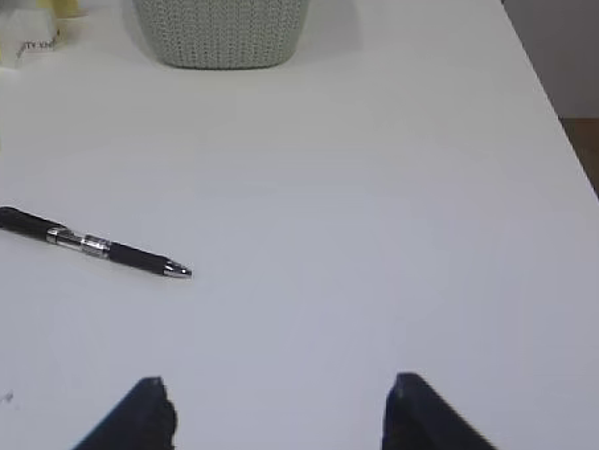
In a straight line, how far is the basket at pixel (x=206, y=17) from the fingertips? Roughly 17.2 in
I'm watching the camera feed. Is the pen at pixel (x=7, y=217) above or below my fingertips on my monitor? Above
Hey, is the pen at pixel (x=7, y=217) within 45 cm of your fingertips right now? Yep
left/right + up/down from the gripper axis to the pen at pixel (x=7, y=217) 6.6 in to the left, then 3.1 in down
